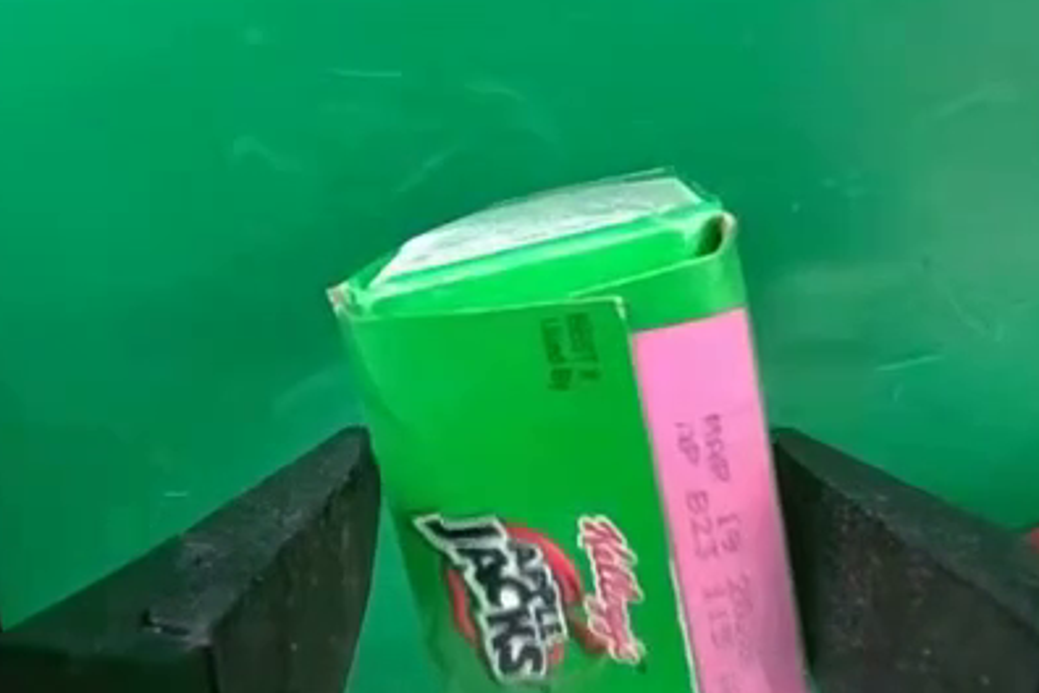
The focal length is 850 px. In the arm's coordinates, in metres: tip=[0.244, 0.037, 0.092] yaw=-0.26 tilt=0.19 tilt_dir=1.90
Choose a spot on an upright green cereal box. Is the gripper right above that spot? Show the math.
Upright green cereal box: at (552, 492)
Spot straight below the gripper: (571, 463)
Gap right in the picture ≈ -0.002 m
Gap up in the picture ≈ 0.006 m (as if seen from straight overhead; perspective puts the point's pixel below the landing spot)
Picture right, in the arm's axes = (cos(yaw), sin(yaw)) = (cos(-0.26), sin(-0.26)) = (0.966, -0.257)
Picture up, in the arm's axes = (-sin(yaw), cos(yaw)) = (0.257, 0.966)
Move = gap right * picture right + gap up * picture up = -0.002 * (0.966, -0.257) + 0.006 * (0.257, 0.966) = (0.000, 0.006) m
Goal = tip + move = (0.244, 0.037) + (0.000, 0.006) = (0.244, 0.043) m
Length of the move = sqrt(0.000^2 + 0.006^2) = 0.006 m
Lined up (within 0.02 m)? 0.006 < 0.02, so yes
